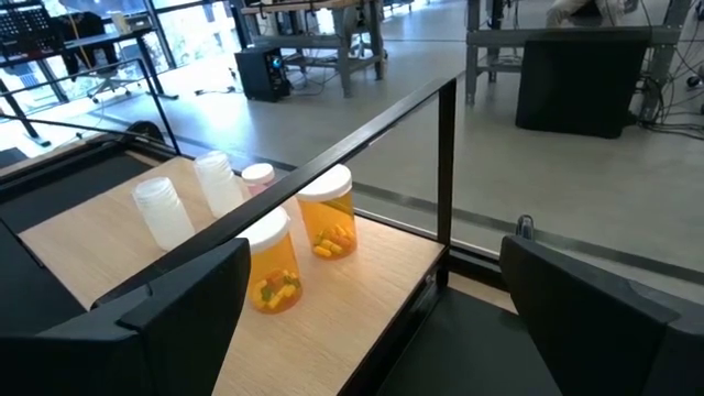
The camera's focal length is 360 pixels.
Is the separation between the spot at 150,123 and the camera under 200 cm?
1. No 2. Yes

2.

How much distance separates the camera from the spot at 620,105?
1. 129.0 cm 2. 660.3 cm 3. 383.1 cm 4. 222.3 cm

4.

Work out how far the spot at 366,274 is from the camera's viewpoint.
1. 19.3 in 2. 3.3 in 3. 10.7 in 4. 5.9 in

3.

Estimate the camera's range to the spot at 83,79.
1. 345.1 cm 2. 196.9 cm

1.

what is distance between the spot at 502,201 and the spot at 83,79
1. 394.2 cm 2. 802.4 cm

1.

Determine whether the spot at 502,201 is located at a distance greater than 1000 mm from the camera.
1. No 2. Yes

2.

